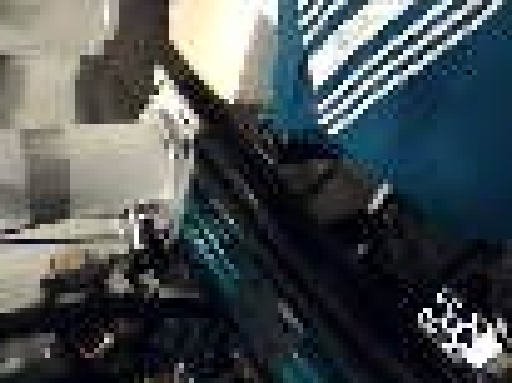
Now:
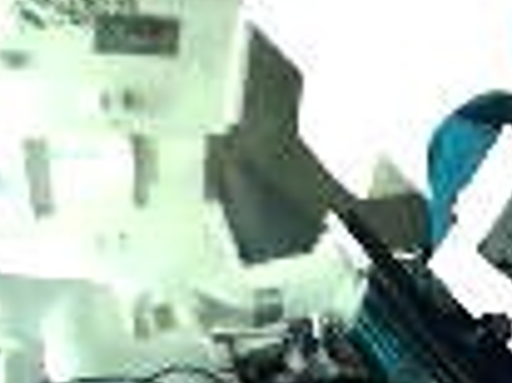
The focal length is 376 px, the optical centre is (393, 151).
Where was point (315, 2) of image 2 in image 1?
out of view
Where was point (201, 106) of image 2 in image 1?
[73, 20]
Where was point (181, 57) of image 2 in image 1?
out of view
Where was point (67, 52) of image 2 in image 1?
out of view
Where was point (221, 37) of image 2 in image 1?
out of view
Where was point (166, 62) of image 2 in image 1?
out of view
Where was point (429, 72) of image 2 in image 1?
out of view
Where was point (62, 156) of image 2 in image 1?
out of view
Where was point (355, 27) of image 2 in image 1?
out of view
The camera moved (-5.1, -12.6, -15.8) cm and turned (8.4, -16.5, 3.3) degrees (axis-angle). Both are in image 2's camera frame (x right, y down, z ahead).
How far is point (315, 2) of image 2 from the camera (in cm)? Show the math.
In image 1: out of view, so can't triangulate
Estimated depth ≈ 81.1 cm
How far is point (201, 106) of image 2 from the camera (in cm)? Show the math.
In image 1: (73, 20)
Lens distortion: too large to triangulate
Estimated depth ≈ 342.7 cm
